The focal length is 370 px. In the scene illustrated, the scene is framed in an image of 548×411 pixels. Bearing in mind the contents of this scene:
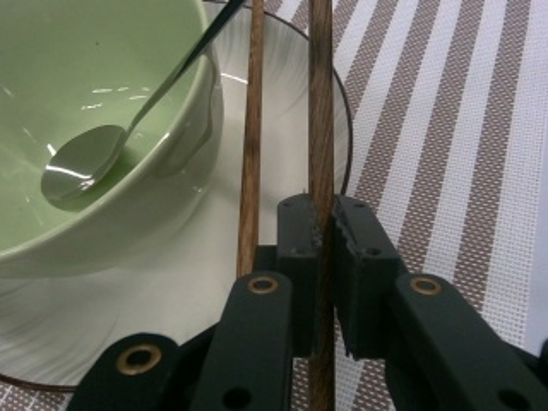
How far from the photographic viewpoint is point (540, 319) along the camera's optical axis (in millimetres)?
126

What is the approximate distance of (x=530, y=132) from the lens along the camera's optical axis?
15.8 cm

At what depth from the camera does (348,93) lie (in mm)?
186

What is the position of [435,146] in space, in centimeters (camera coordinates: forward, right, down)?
(16.4, 7.3, -2.7)

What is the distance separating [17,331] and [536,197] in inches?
7.98

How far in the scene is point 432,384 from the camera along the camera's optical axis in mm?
53

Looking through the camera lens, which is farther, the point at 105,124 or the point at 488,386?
the point at 105,124

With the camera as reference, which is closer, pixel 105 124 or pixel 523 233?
pixel 523 233

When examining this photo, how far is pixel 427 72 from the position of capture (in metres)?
0.183

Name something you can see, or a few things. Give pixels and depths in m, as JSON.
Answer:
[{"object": "green bowl", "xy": [29, 103], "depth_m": 0.168}, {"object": "spoon", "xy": [84, 168], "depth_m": 0.163}, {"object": "striped placemat", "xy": [473, 129], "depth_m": 0.164}]

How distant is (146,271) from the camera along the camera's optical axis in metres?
0.154

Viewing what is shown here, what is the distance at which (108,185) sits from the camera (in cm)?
16.1

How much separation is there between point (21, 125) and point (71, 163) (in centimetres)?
2.7

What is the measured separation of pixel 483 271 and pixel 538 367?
90 millimetres

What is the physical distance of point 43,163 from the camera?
173 millimetres

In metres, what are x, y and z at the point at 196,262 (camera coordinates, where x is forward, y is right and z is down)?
(0.151, -0.031, 0.023)

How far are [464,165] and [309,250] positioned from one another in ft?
0.372

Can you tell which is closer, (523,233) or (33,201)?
(523,233)
